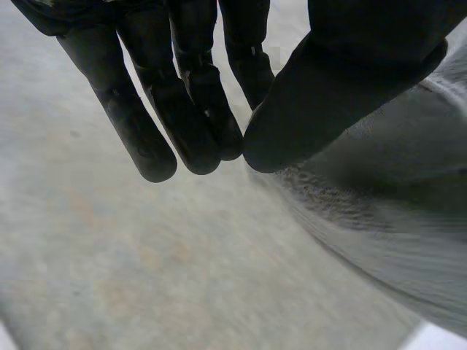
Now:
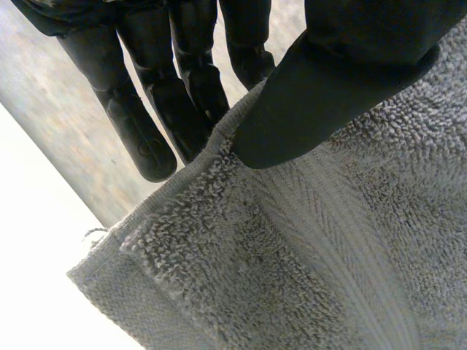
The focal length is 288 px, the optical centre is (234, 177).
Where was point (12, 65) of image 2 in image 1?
out of view
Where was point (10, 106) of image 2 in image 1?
out of view
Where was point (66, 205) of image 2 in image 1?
out of view
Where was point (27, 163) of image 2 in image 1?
out of view
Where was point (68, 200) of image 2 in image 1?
out of view
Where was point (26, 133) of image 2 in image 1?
out of view
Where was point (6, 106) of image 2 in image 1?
out of view
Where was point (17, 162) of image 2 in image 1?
out of view
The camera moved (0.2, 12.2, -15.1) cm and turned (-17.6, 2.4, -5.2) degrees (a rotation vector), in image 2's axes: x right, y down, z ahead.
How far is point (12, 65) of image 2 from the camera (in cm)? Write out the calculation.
Match in image 1: out of view, so can't triangulate
Estimated depth ≈ 66.2 cm
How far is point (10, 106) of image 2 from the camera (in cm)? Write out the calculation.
Match in image 1: out of view, so can't triangulate
Estimated depth ≈ 67.5 cm
